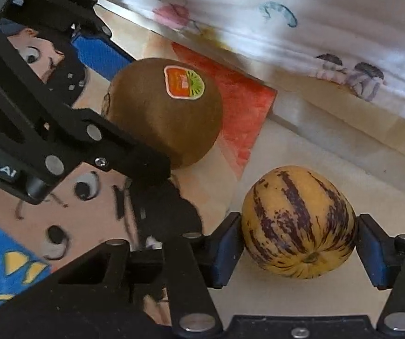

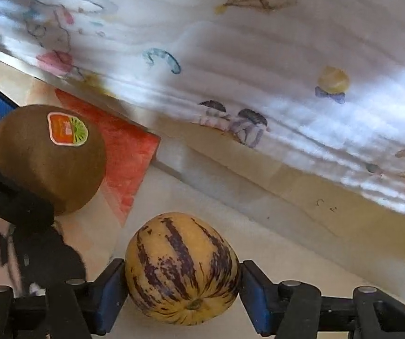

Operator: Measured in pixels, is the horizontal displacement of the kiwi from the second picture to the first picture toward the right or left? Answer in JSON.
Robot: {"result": "right"}
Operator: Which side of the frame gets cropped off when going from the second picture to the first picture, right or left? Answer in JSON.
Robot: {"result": "right"}
